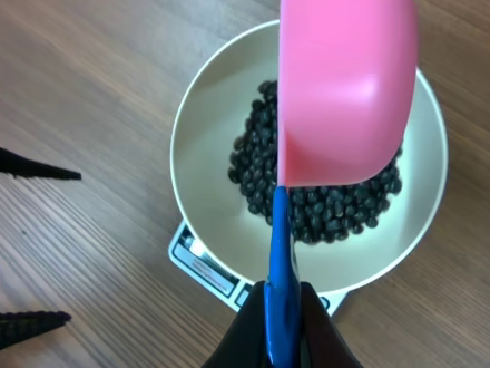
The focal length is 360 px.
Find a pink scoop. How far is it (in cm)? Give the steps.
Pixel: (349, 20)
Edges: (278, 76), (414, 76)
Size in pixels = 414 - 278 = 136 px
Real size ≈ 3.7 cm
Distance = focal length × real size / size in pixels = 360 × 3.7 / 136 = 9.8 cm
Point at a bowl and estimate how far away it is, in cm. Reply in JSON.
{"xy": [341, 265], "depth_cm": 24.0}
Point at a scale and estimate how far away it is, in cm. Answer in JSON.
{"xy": [229, 288], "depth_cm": 31.8}
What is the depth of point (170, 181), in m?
0.352
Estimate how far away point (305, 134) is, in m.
0.098
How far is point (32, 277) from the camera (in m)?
0.392
